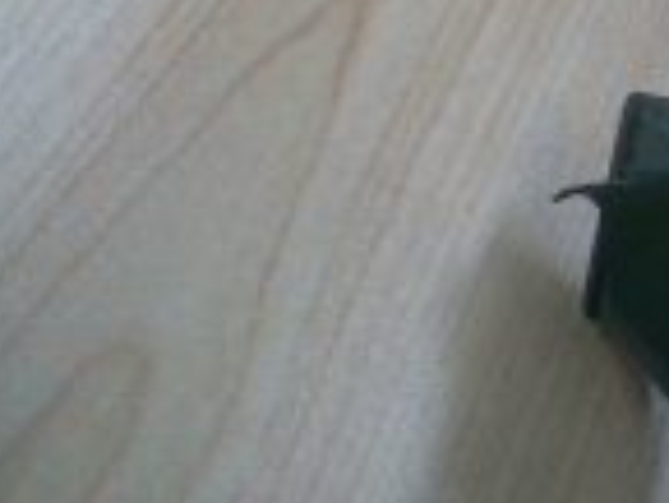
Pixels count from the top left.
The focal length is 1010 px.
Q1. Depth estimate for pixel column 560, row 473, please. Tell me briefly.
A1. The camera is separated from pixel column 560, row 473 by 4.1in.

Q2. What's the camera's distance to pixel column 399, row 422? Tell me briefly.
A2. From where the picture was taken, pixel column 399, row 422 is about 4.0in away.

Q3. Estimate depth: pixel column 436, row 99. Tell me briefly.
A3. Pixel column 436, row 99 lies at roughly 4.5in from the camera.

